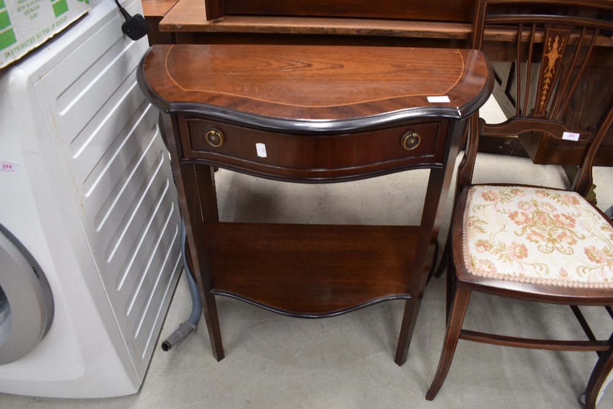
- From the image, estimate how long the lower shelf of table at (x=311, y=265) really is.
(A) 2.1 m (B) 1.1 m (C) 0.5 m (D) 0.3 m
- (C)
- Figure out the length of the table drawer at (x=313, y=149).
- 0.5 m
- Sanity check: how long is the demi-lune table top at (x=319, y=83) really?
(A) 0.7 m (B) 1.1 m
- (A)
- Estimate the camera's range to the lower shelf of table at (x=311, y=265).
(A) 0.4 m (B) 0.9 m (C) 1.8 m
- (C)
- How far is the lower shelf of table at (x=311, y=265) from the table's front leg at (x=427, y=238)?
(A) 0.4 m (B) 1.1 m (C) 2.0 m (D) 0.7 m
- (A)
